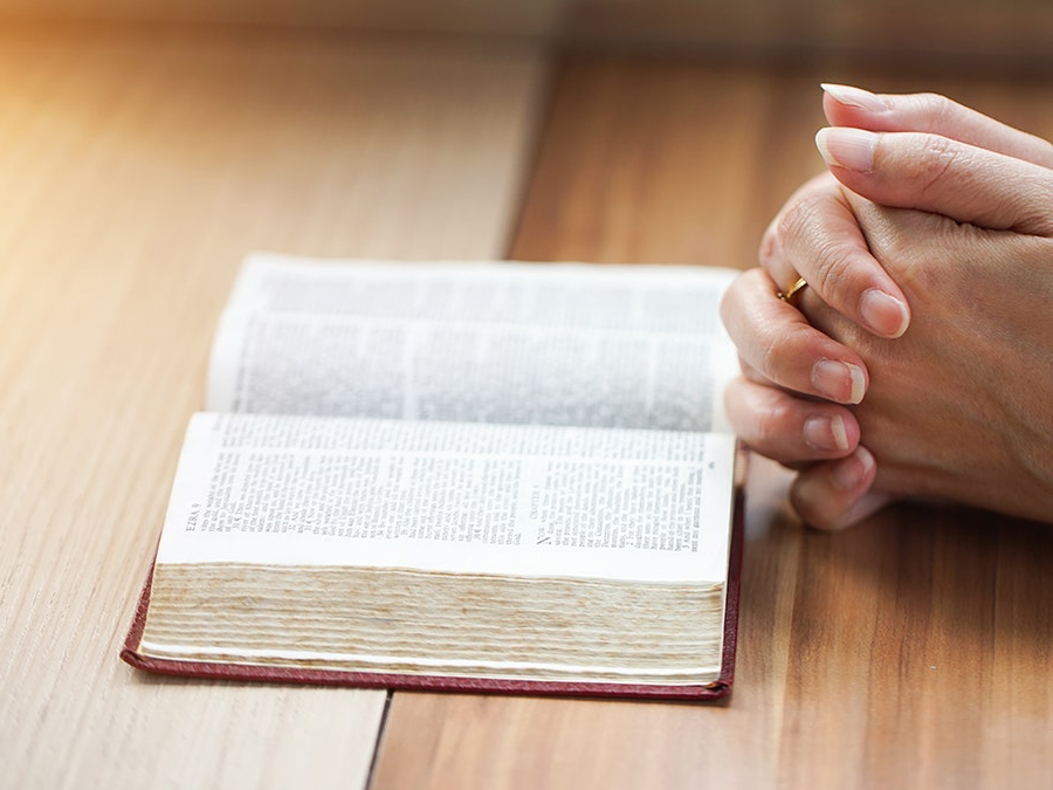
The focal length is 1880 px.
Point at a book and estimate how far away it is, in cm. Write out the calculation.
Position in the image: (459, 485)
Edge pixels: (167, 510), (736, 460)
Apparent size = sqrt((736 - 167)^2 + (510 - 460)^2) = 571 px
True size ≈ 17.5 cm
Distance = focal length * true size / apparent size = 1880 * 17.5 / 571 = 57.6 cm
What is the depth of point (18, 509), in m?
0.599
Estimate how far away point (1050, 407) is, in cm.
55.1
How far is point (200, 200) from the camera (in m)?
0.717
